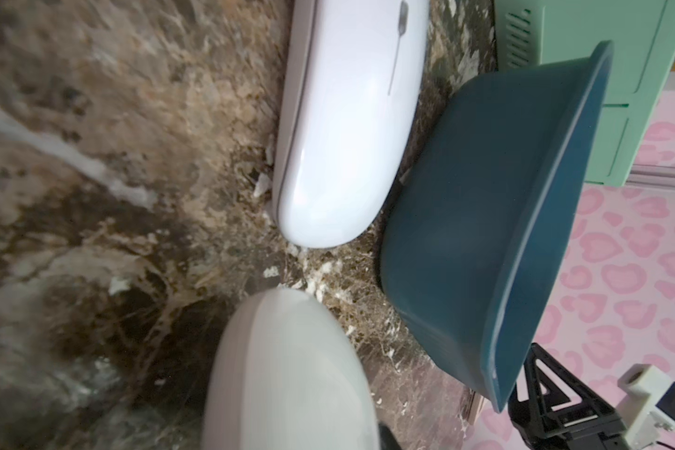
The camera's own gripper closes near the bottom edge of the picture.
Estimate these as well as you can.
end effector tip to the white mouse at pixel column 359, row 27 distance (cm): 11
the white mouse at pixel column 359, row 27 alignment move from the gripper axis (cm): 1 to the right, 10 up
